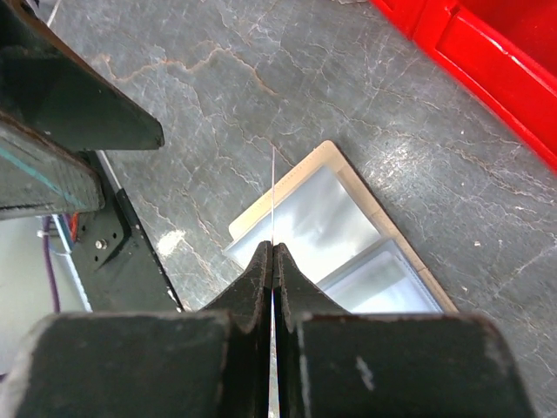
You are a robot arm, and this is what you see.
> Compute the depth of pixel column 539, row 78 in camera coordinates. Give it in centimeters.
around 13.6 cm
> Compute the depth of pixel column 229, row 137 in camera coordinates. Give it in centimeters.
around 27.9 cm
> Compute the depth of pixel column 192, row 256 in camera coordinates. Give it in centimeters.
around 29.8 cm
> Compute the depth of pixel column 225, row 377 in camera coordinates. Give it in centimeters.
around 3.5 cm
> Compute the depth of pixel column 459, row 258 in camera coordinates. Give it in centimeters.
around 19.0 cm
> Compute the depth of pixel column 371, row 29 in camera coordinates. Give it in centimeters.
around 22.0 cm
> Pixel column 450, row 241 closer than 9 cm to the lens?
no
